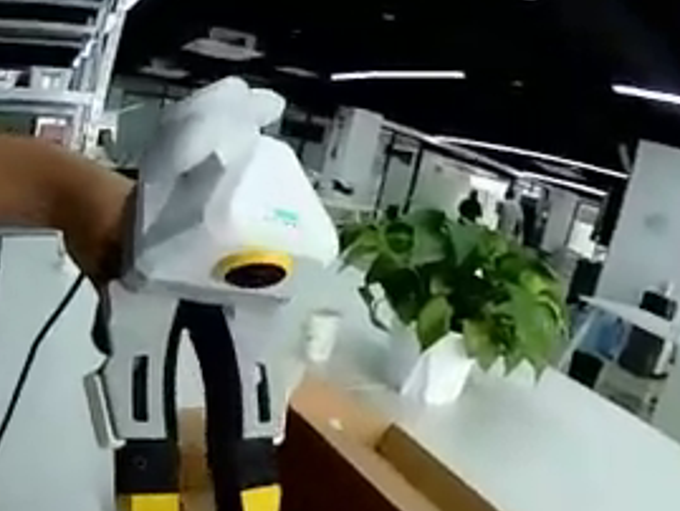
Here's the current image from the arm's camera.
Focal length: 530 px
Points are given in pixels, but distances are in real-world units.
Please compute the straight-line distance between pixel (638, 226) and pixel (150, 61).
6.00 m
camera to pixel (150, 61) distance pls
6.26 m, roughly.
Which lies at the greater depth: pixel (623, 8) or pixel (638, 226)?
I'd go with pixel (638, 226).
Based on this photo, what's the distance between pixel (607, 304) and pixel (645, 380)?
Straight line: 1.13 m.
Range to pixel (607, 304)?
It's about 3.67 m away.
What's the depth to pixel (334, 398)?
The camera is 0.54 m from pixel (334, 398).
